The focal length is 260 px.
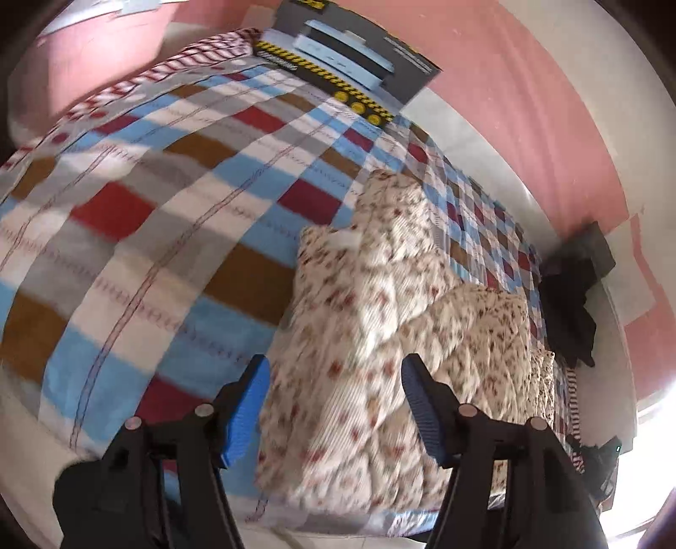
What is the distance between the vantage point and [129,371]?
0.445 ft

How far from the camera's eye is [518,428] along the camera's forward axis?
6.2cm

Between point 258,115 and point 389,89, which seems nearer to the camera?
point 258,115

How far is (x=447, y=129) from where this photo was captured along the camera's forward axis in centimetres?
70.0

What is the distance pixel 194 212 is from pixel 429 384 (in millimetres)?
243

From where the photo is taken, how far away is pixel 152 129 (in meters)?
0.225

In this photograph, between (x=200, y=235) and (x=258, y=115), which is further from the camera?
(x=258, y=115)

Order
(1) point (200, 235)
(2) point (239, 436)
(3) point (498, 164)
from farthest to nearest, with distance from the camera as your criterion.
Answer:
1. (3) point (498, 164)
2. (1) point (200, 235)
3. (2) point (239, 436)

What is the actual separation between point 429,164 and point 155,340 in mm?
746

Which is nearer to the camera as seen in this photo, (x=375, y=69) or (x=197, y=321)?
(x=197, y=321)

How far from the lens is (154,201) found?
0.648 feet

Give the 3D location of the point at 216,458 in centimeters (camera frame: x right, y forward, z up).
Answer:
(-3.4, 5.8, -4.8)

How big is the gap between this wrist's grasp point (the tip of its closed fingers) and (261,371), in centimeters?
4.0

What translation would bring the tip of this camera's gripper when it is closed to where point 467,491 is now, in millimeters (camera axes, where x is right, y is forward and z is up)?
(32, -89, -13)

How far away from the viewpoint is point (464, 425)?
0.066m

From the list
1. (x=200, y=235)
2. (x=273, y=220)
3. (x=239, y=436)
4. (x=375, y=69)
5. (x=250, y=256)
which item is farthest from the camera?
(x=375, y=69)

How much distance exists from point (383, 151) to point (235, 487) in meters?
0.649

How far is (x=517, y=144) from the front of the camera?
643 mm

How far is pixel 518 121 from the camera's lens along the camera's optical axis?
1.890 ft

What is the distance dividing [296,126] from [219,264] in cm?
33.0

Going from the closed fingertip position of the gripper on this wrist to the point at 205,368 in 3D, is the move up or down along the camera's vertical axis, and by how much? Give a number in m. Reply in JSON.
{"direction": "down", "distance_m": 0.024}

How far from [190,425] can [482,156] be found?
1028 mm

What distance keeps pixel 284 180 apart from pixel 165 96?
0.873 ft

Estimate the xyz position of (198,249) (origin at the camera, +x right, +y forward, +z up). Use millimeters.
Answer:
(-121, 207, 36)

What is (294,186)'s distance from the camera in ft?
1.054

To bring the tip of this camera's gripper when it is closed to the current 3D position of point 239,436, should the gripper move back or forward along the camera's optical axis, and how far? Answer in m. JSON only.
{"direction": "back", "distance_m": 0.058}

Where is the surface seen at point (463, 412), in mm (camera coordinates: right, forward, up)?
(42, 70, -40)
